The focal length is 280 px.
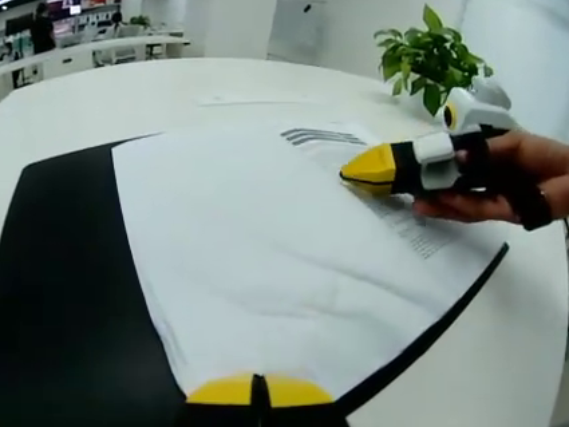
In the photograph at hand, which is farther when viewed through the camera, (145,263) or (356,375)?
(145,263)

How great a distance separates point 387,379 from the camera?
0.416ft

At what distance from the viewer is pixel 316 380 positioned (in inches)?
4.61

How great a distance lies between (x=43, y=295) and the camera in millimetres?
116

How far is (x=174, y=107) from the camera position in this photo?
0.385 metres

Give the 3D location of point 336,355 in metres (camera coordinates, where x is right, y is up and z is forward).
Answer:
(0.028, -0.072, 0.130)

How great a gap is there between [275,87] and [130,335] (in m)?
0.598

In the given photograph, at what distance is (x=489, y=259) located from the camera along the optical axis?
230 millimetres

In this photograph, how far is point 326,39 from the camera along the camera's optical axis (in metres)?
2.786

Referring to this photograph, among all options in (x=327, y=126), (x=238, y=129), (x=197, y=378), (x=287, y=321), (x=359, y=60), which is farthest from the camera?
(x=359, y=60)

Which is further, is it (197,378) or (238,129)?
(238,129)

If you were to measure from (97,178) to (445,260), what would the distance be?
31.2 cm

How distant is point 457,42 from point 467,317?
92.0cm

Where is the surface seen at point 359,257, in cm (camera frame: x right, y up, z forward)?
(5.3, -3.0, 19.1)

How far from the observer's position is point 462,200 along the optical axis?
0.687 ft

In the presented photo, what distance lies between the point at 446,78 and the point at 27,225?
0.930 m

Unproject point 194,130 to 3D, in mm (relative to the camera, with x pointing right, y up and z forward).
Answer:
(-104, 101, 316)

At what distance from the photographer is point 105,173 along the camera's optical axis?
222 mm

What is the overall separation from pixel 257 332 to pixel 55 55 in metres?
2.472

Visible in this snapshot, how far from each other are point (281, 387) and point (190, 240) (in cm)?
11.8

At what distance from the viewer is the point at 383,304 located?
16.2 centimetres

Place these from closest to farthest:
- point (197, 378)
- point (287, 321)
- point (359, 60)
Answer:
point (197, 378) → point (287, 321) → point (359, 60)

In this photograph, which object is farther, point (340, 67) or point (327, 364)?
point (340, 67)
